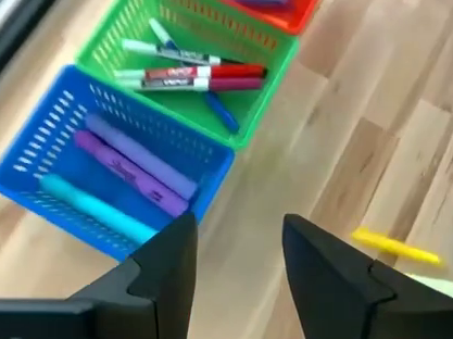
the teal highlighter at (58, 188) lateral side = Left
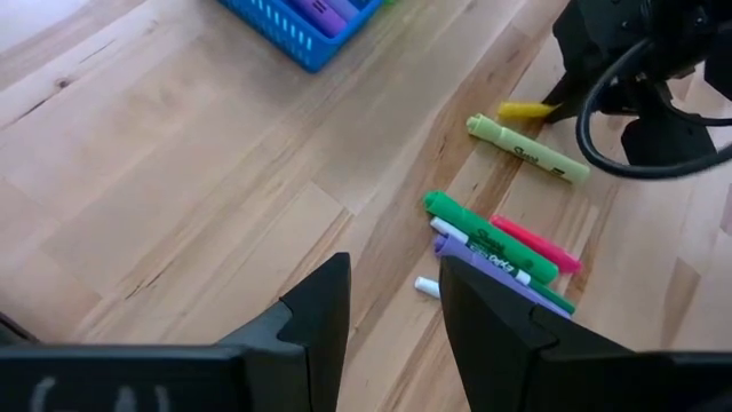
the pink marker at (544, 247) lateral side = Right
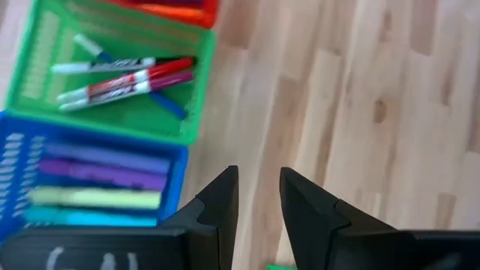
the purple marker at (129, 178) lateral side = Left
